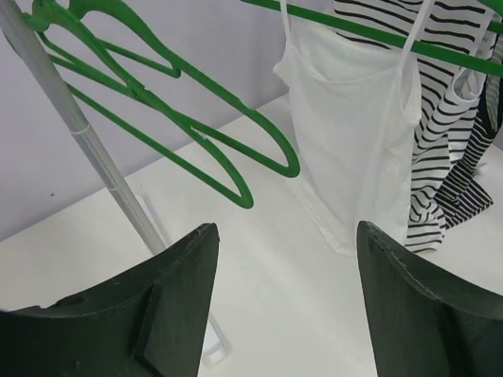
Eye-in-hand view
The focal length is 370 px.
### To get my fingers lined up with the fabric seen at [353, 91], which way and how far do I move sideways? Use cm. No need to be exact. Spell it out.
Right by nine centimetres

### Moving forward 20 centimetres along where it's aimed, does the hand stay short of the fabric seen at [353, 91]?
Yes

